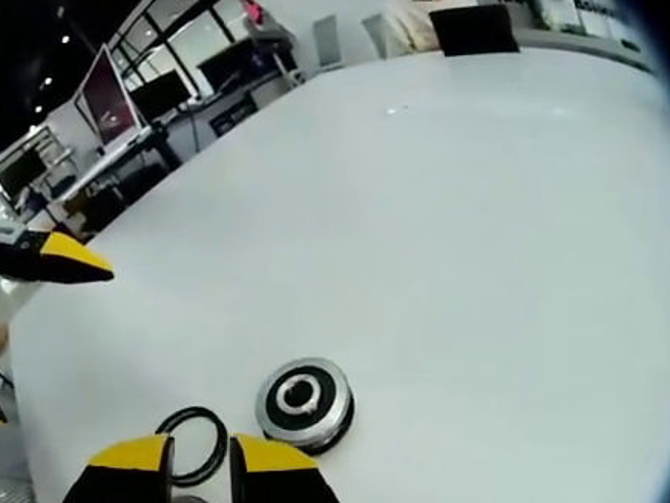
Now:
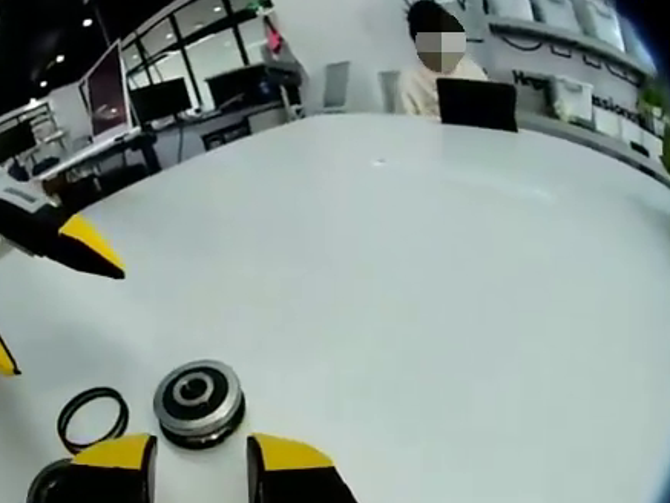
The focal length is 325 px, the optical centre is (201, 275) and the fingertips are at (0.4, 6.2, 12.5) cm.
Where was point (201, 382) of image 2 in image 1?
[306, 385]
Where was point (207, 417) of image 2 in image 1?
[321, 423]
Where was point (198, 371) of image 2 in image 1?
[299, 373]
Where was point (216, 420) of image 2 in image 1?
[330, 424]
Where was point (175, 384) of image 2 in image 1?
[277, 391]
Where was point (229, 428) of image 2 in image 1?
[341, 429]
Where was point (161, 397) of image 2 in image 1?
[264, 409]
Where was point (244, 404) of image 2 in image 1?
[353, 401]
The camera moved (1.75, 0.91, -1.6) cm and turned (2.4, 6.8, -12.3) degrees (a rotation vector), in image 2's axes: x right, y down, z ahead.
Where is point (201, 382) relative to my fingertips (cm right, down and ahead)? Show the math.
Match in image 1: (306, 385)
Lens distortion: too large to triangulate
Estimated depth ≈ 14.9 cm
Right of the camera ≈ 0.0 cm
Down from the camera ≈ 5.1 cm
From the fingertips = (right, down, depth) - fingertips = (0.0, 5.1, 14.9) - (0.4, 6.2, 12.5) = (-0.4, -1.1, 2.4) cm
Would closing now pinch that exact spot? no
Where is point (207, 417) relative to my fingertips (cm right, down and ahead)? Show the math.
Match in image 1: (321, 423)
Lens distortion: too large to triangulate
Estimated depth ≈ 13.2 cm
Right of the camera ≈ 0.3 cm
Down from the camera ≈ 6.2 cm
From the fingertips = (right, down, depth) - fingertips = (0.3, 6.2, 13.2) - (0.4, 6.2, 12.5) = (-0.1, 0.0, 0.7) cm
Would closing now pinch that exact spot? maybe
